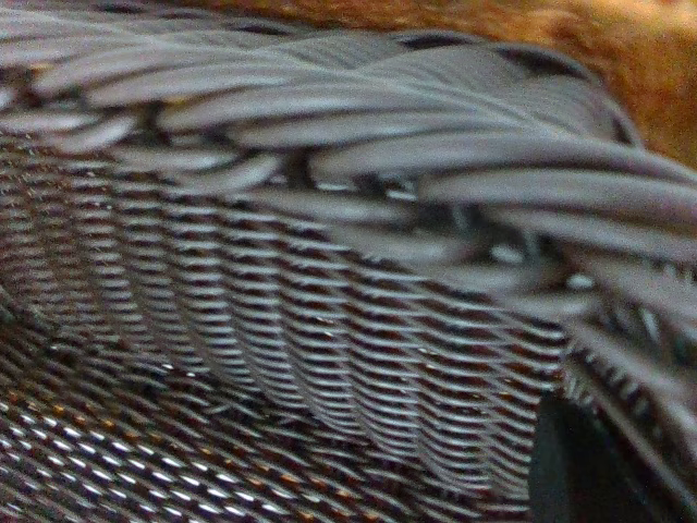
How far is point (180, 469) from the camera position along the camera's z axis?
24.9 centimetres

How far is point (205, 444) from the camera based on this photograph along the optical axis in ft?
0.827

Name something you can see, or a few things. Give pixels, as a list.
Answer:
- dark woven wall (328, 274)

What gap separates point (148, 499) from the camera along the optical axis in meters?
0.242
